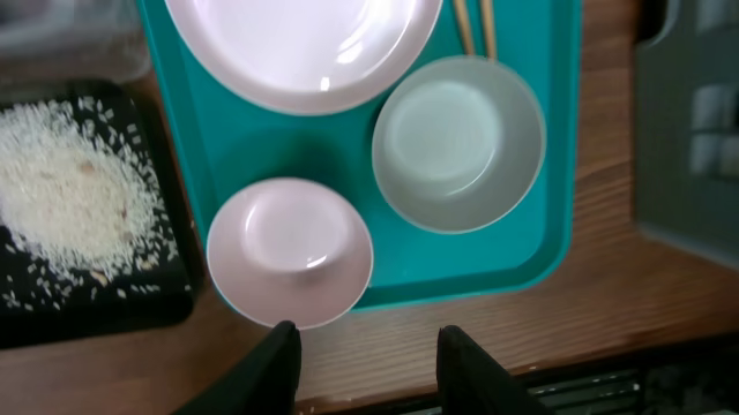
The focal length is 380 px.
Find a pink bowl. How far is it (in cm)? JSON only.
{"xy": [291, 254], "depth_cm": 31.7}
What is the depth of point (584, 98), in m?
0.30
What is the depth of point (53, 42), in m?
0.26
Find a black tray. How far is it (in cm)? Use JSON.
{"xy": [106, 315], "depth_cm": 32.3}
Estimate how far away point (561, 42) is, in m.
0.28
